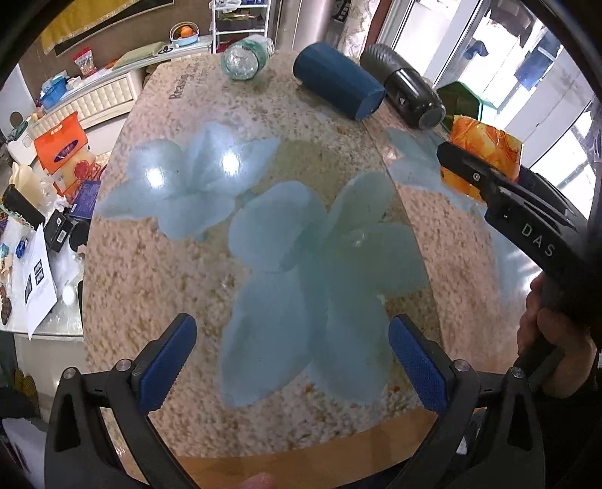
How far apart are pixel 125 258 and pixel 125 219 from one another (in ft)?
0.13

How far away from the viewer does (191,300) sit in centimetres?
15.6

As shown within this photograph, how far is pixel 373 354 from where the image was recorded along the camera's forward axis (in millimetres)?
160

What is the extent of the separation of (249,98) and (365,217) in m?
0.21

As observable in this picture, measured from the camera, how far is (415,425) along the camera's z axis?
138mm

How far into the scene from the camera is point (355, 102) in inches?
8.87

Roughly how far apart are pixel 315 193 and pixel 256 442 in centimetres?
21.4

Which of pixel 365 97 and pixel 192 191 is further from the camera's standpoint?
pixel 365 97

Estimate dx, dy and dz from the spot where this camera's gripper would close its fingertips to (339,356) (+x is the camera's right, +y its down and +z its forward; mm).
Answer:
(32, 44, 26)

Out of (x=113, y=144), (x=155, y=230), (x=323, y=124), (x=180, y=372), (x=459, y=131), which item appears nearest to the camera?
(x=459, y=131)

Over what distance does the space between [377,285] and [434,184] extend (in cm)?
16.1

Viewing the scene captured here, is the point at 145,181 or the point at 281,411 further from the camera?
the point at 145,181

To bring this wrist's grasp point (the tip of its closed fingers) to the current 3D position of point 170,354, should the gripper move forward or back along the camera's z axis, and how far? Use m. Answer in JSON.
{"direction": "back", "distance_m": 0.053}

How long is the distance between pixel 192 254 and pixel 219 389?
105 mm

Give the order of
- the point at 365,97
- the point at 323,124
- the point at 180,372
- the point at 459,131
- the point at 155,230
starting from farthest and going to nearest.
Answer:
the point at 323,124
the point at 365,97
the point at 155,230
the point at 180,372
the point at 459,131

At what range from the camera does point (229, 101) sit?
0.24m

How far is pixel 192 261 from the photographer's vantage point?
167mm

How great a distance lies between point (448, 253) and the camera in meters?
0.20

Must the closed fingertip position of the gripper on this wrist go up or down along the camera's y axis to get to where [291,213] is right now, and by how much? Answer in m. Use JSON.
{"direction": "up", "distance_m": 0.066}

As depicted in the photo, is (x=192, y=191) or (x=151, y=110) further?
(x=151, y=110)

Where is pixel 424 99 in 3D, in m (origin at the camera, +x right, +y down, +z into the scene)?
(0.173, -0.204, 0.227)

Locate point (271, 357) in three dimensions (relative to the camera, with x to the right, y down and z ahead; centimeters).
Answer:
(-1.8, 7.6, 15.0)

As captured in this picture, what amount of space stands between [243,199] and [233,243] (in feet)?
0.14

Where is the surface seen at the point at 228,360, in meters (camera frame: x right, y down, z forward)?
(-0.048, 0.078, 0.145)

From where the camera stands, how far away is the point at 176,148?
0.20 m

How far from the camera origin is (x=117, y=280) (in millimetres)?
150

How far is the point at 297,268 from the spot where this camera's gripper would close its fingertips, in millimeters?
51
